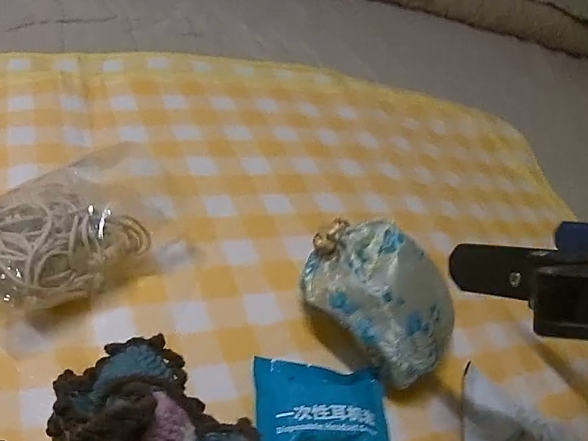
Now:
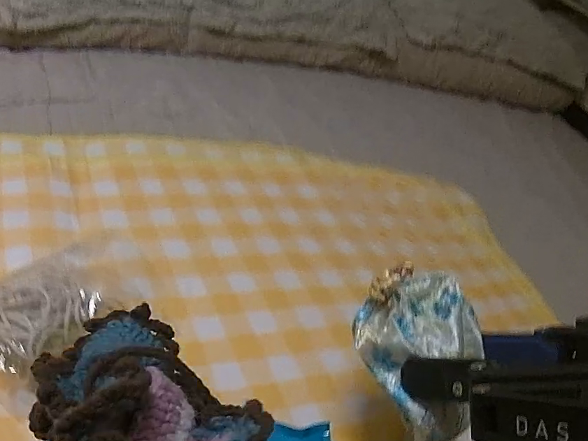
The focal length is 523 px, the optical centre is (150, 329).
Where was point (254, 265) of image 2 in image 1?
[290, 186]
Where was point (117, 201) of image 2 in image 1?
[136, 116]
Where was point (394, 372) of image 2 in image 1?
moved
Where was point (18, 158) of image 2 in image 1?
[26, 75]
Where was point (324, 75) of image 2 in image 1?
[359, 4]
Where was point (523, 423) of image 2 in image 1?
moved
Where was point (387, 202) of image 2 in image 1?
[432, 129]
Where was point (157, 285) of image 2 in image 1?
[180, 204]
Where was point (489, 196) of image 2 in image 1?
[536, 133]
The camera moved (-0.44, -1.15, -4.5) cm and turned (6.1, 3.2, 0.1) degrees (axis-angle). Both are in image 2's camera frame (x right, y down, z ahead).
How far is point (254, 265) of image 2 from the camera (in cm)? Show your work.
Match in image 1: (290, 186)
Lens distortion: too large to triangulate
Depth by eye ≈ 38.5 cm
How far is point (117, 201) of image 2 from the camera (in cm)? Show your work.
Match in image 1: (136, 116)
Lens distortion: too large to triangulate
Depth by eye ≈ 41.1 cm
